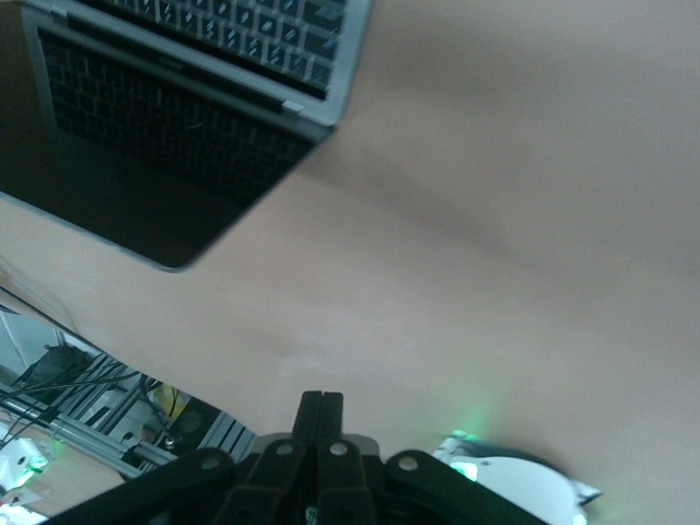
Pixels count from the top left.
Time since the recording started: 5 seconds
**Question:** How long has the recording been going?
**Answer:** The recording has been going for 5 seconds.

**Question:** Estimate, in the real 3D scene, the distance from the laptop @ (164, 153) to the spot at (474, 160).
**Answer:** ~0.22 m.

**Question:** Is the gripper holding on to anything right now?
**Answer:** No, the gripper doesn't appear to be holding anything.

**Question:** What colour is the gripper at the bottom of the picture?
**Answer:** Black

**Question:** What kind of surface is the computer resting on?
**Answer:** It is resting on a smooth, pale beige tabletop.

